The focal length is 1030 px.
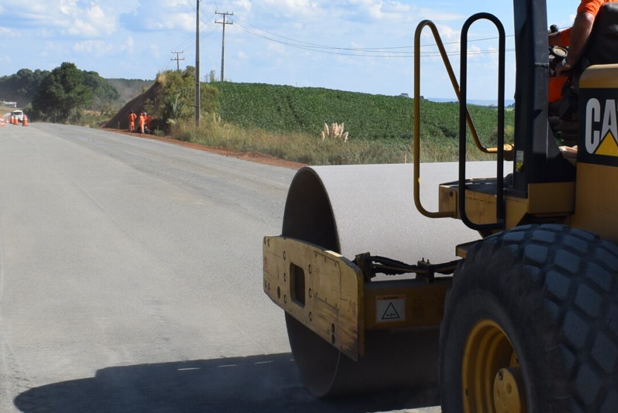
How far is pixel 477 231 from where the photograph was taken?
5397mm

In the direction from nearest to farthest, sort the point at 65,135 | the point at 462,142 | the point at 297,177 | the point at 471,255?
the point at 471,255 < the point at 462,142 < the point at 297,177 < the point at 65,135

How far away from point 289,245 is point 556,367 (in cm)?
328

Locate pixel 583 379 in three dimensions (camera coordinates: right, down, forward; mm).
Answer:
(938, 592, 3437)

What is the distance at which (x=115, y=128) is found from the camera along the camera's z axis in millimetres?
74674

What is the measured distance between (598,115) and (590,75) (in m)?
0.17

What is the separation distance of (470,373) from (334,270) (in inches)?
57.4

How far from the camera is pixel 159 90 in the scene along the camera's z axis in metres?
72.1

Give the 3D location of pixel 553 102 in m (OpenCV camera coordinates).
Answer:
(1.11, -0.47, 4.61)

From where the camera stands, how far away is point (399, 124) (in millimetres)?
62080

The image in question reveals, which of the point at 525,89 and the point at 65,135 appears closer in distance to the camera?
the point at 525,89

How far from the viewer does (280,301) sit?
271 inches

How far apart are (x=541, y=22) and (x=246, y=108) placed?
62.5 m

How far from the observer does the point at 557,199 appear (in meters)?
4.46

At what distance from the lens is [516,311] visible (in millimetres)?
3762

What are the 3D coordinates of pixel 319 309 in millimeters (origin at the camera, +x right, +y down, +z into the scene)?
(62, 602, 6006)

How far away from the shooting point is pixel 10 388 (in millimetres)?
7062

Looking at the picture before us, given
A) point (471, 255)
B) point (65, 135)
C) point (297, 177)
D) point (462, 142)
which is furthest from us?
point (65, 135)

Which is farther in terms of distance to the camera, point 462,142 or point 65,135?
point 65,135

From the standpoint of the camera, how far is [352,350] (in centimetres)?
537

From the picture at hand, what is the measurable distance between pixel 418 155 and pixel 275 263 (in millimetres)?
2106

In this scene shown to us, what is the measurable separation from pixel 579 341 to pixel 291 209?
408 centimetres
